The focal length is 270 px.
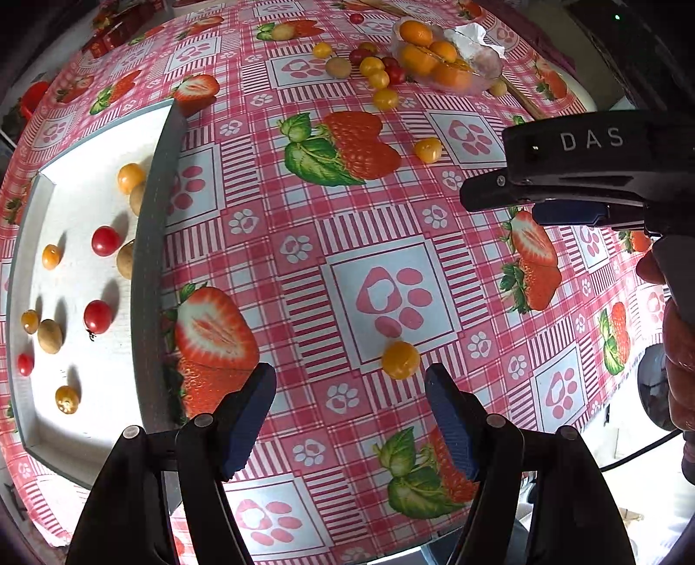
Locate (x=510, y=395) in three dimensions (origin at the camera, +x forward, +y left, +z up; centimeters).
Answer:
(16.4, -11.8, -7.3)

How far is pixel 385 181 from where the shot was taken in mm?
179

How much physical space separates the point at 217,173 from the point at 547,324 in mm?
283

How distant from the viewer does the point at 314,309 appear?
15.8 centimetres

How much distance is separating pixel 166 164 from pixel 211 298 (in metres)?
0.106

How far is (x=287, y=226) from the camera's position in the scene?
0.164m

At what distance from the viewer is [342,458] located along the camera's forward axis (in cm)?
14.4

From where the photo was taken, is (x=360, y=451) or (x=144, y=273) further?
(x=360, y=451)

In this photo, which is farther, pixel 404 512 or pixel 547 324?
pixel 547 324

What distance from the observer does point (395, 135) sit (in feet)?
0.617

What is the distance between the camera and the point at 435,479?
14.6 centimetres

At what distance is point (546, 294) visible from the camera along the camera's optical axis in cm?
18.2

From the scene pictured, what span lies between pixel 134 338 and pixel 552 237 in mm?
325

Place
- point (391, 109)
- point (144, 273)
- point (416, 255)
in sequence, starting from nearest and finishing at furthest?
point (144, 273) → point (416, 255) → point (391, 109)

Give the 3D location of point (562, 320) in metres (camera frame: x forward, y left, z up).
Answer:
(0.181, -0.186, -0.021)

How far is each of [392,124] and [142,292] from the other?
221 mm

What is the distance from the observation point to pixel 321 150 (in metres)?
0.177
